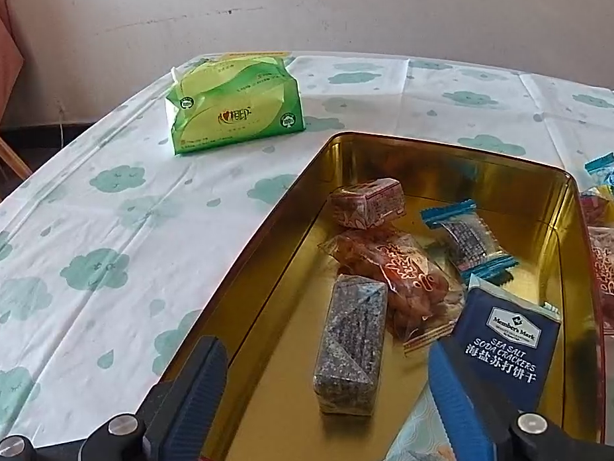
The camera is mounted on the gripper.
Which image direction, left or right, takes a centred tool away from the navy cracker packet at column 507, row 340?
Left
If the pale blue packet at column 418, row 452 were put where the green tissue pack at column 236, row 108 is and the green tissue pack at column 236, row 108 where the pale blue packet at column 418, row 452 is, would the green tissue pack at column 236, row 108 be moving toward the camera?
Yes
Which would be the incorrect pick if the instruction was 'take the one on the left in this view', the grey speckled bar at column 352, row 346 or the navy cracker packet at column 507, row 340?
The navy cracker packet
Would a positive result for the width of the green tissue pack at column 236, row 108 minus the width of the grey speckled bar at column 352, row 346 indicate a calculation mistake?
No
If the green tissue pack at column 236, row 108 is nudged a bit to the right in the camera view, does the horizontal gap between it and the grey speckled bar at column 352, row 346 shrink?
Yes
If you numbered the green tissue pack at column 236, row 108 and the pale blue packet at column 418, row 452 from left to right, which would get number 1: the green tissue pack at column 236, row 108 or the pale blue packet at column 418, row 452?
The green tissue pack
